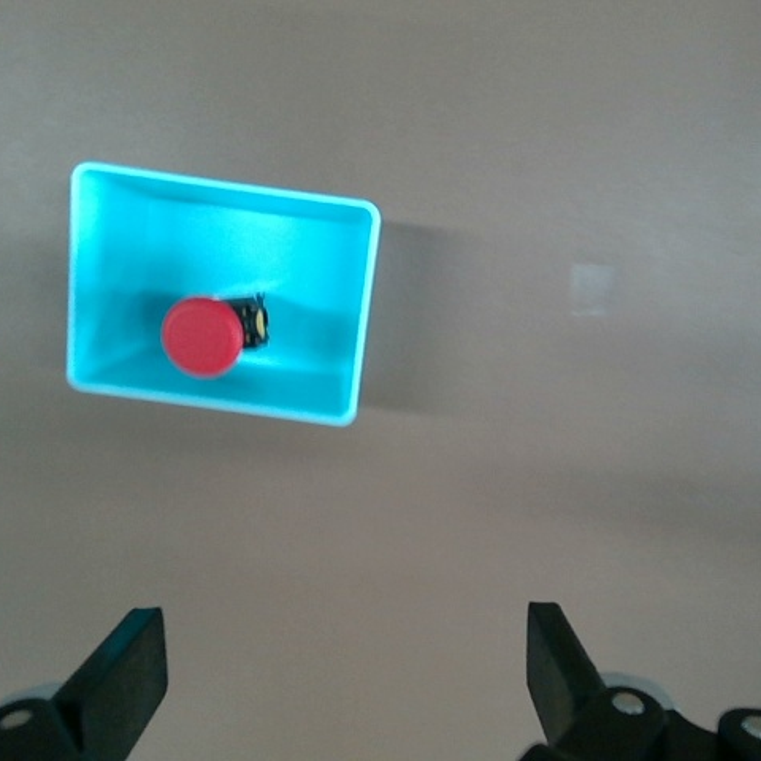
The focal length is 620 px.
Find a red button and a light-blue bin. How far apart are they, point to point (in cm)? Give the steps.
Red button: pixel (202, 328), depth ≈ 28.8 cm
Light-blue bin: pixel (159, 238), depth ≈ 35.4 cm
Offset across the image ≈ 7.4 cm
Depth offset = 35.4 − 28.8 = 6.6 cm
Total distance = √(offset across the image² + depth offset²) = √(7.4² + 6.6²) = 9.9 cm
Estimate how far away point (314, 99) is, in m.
0.337
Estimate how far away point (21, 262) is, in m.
0.357
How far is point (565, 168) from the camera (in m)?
0.345
